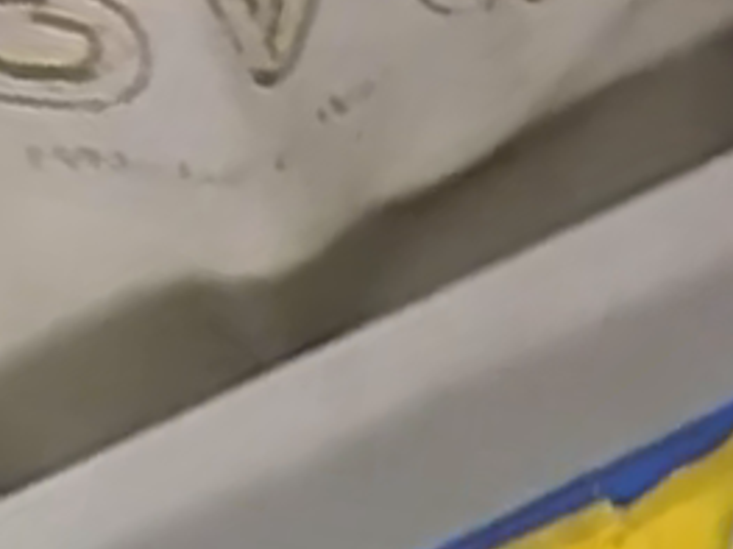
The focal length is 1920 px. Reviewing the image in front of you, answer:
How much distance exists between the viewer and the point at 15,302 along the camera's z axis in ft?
0.980

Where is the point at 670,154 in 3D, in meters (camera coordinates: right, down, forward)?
(0.055, -0.022, 0.342)

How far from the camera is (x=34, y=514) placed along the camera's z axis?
25.1 centimetres

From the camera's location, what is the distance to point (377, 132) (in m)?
0.297

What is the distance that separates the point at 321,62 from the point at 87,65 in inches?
1.33

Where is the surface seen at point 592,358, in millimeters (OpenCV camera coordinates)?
(30, 11, 257)

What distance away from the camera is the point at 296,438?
25.0cm

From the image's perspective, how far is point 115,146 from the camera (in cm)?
28.0

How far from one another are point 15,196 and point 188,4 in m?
0.052

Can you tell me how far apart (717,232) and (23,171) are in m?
0.103

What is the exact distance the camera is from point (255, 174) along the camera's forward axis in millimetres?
284

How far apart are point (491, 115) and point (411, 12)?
0.036 m

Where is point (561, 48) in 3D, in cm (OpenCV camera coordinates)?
(3.1, -3.5, 30.0)

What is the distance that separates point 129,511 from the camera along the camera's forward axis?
24.8 centimetres

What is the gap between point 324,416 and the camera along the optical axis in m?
0.252

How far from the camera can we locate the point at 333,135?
29.1cm

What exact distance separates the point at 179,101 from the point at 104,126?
0.013 m
